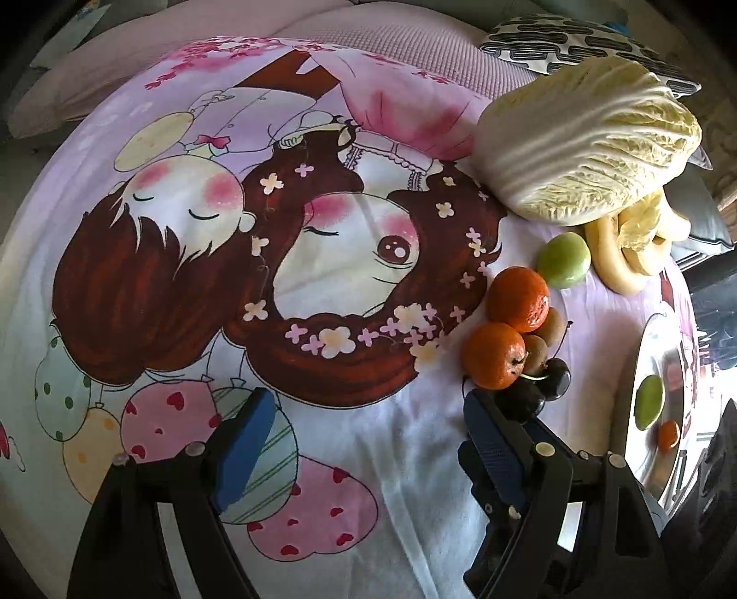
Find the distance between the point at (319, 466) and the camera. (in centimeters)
About 12.2 centimeters.
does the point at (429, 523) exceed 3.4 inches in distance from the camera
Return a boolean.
True
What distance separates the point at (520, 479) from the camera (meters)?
About 0.062 meters.
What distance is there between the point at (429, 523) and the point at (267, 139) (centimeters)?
About 25.3 centimeters.
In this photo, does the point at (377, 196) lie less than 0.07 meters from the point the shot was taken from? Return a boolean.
False
